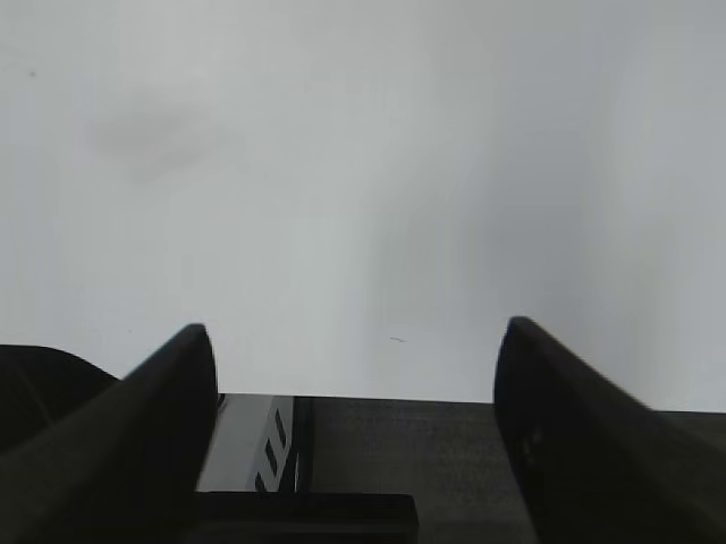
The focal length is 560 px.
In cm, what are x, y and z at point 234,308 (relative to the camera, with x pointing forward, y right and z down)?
(29.5, -7.0, 3.0)

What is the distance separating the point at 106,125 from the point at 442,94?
0.530 ft

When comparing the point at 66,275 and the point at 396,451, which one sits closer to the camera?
the point at 66,275

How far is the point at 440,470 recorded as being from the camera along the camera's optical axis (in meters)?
1.09

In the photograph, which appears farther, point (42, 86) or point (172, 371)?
point (42, 86)

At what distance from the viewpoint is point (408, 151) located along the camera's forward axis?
0.883 ft

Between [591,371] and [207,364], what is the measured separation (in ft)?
0.24

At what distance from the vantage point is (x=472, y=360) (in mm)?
299

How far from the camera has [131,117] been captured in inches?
10.56

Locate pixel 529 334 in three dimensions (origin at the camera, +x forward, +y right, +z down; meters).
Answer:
(0.111, 0.033, 0.017)

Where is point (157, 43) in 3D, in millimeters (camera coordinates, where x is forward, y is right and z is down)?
(258, -96, -96)

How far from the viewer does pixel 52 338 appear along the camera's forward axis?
0.30m

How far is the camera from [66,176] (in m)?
0.28

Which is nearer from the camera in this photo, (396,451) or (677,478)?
(677,478)

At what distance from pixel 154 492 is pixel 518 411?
66 mm

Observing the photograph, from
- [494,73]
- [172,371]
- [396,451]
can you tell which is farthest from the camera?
[396,451]

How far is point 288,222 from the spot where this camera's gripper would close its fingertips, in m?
0.17

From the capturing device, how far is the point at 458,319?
29.2 cm

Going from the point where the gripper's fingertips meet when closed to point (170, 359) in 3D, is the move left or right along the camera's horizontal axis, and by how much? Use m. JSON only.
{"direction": "left", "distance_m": 0.033}

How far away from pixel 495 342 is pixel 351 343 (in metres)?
0.08

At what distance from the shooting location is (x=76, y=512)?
6.1 cm

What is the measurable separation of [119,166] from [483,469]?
1004mm

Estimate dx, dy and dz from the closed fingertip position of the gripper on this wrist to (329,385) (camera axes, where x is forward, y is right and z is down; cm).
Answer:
(18.5, -1.9, 4.9)

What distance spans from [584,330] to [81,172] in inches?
10.52

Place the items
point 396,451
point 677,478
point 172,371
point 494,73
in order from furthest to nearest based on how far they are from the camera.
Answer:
point 396,451
point 494,73
point 172,371
point 677,478

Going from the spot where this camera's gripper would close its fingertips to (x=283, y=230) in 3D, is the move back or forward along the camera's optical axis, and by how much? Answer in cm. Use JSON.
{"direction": "forward", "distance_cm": 16.1}

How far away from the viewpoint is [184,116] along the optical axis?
0.27 metres
